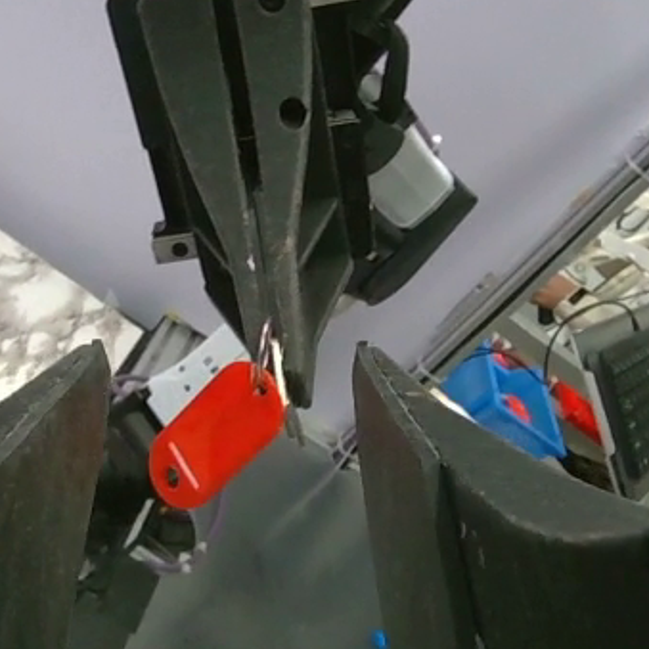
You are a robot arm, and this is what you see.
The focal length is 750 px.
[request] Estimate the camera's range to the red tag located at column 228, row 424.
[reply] 18.6 cm.
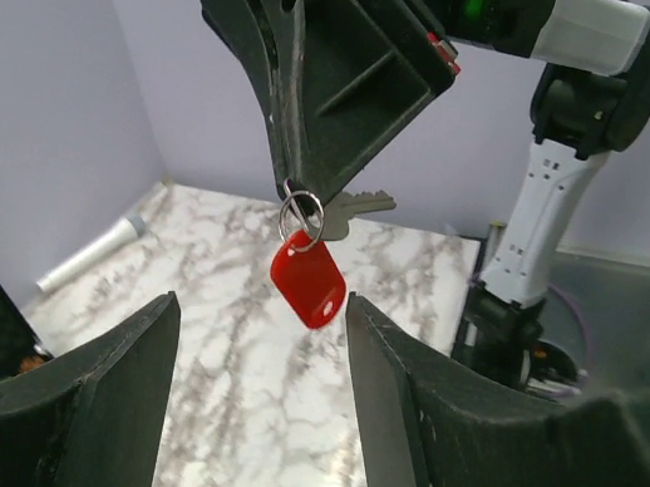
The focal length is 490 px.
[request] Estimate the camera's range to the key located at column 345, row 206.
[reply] 16.5 cm.
